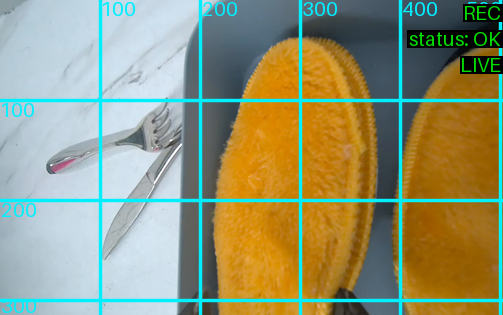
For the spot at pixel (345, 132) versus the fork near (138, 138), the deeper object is the fork near (138, 138).
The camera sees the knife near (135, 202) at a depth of 20.6 cm.
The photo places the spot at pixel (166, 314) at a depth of 19.6 cm.
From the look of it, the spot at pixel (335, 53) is 10.3 cm from the camera.
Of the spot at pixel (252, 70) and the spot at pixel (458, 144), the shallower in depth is the spot at pixel (458, 144).
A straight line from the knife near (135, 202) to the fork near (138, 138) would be 4.8 cm long.
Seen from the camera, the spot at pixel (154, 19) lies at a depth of 18.9 cm.
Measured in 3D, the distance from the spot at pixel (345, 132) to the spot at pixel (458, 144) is 4.1 cm.
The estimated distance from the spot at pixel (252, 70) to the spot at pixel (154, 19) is 9.5 cm.
